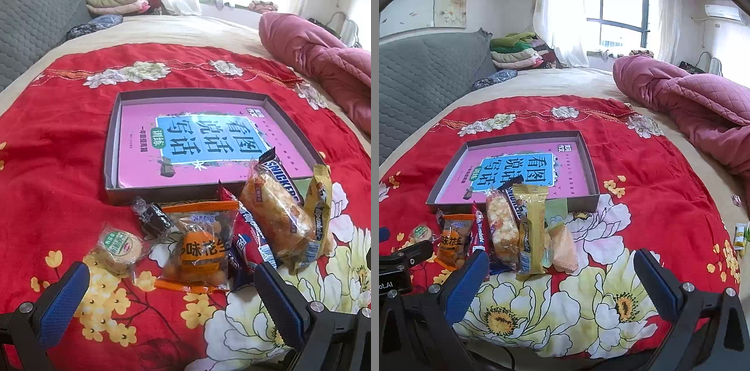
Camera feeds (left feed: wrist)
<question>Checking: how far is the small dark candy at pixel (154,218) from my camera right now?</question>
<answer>0.194 m from the camera.</answer>
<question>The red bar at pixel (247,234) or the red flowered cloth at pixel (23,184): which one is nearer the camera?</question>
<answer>It looks like the red bar is nearer.</answer>
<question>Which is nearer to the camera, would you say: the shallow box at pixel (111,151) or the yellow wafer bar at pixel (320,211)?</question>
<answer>The yellow wafer bar.</answer>
